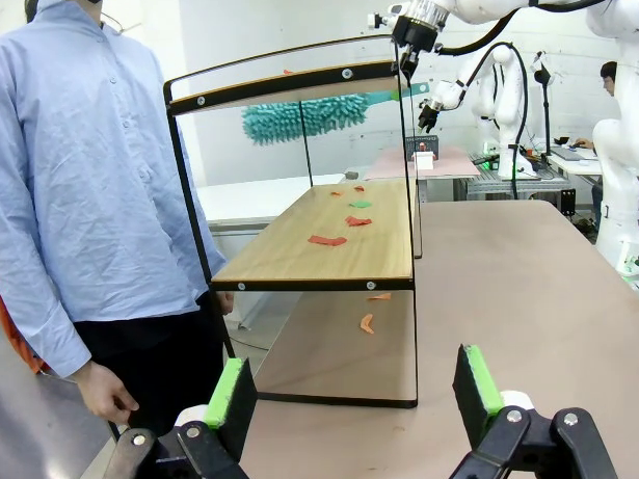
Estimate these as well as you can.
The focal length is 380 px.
What's the camera-distance offset of point x=561, y=118 beyond point x=260, y=90? (Unit: centimetres) Roughly is fine. Write numbers in words.

Two hundred fifty-six centimetres.

I'm checking: point x=106, y=117 further than 40 centimetres from the camera? (Y/N)

Y.

How far is the shelf @ x=325, y=247 from point x=106, y=117? (Unit: centimetres) Roughly is fine. Write numbers in words.

Forty-one centimetres.

Tell me the distance between the camera and the shelf @ x=325, y=247. (Unit: centimetres) Roughly is fine. Write numbers in words.

Forty-one centimetres.

